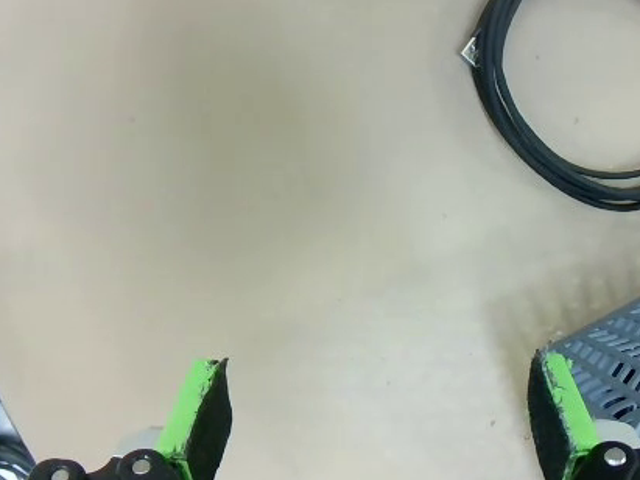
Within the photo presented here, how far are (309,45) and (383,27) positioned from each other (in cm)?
4.3

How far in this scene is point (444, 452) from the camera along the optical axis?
0.319m

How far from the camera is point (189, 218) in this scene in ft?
0.986

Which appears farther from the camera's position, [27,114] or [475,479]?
[475,479]

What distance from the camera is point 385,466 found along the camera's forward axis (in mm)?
318

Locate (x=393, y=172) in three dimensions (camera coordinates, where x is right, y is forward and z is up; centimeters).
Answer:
(3.9, 30.1, 3.7)

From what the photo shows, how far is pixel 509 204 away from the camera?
305 millimetres

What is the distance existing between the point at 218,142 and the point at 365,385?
15.7 cm

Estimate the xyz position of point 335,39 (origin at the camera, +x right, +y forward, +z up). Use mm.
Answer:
(7, 293, 108)

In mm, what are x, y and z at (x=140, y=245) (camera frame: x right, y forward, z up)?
(-99, 301, -4)

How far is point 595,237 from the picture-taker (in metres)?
0.308

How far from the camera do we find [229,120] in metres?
0.296

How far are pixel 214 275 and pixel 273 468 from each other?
120 millimetres

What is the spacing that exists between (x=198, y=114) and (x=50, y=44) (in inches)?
4.02

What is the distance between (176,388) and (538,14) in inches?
11.89

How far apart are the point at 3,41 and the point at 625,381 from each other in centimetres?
38.5

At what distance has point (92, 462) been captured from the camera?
12.35 inches

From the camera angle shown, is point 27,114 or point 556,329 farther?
point 556,329

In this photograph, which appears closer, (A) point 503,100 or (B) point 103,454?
(A) point 503,100

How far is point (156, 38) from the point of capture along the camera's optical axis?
0.290m

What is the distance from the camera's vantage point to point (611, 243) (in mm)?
309
